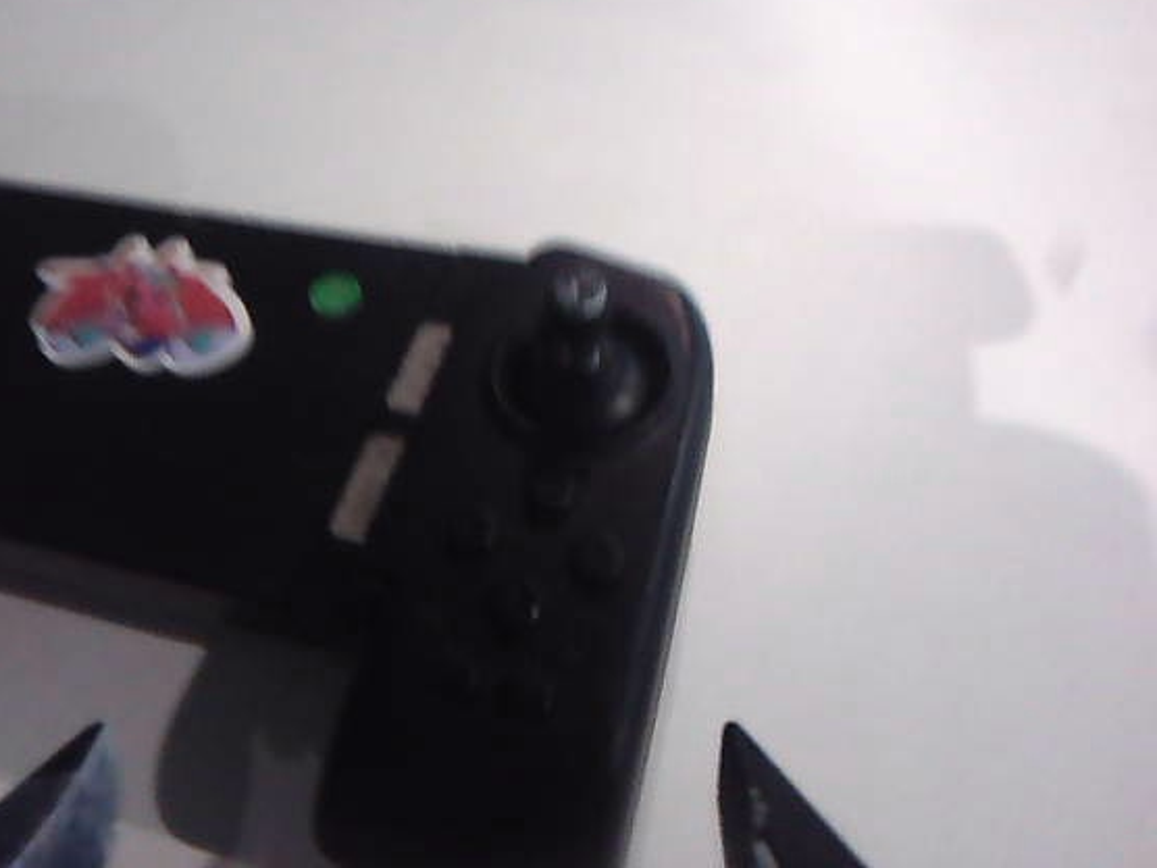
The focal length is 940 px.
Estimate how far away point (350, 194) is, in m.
0.24
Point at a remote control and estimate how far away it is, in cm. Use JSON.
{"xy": [429, 456], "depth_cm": 14.8}
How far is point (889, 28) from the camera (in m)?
0.26
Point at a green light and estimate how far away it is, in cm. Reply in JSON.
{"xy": [336, 294], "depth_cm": 18.3}
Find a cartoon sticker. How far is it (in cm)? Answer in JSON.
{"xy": [146, 307], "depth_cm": 18.6}
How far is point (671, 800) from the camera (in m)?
0.15
